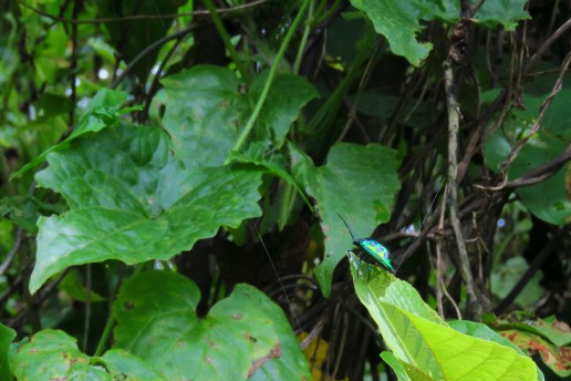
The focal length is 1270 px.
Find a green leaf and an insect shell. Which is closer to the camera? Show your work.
Green leaf: pixel (134, 202), depth ~ 40.6 cm
Insect shell: pixel (375, 253), depth ~ 36.8 cm
Comparison: 36.8 < 40.6
Answer: insect shell
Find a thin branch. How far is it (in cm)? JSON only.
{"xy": [453, 193], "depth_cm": 42.5}
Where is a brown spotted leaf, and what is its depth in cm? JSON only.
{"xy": [222, 361], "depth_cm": 37.7}
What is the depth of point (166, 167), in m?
0.42
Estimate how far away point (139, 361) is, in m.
0.37
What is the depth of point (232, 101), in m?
0.45
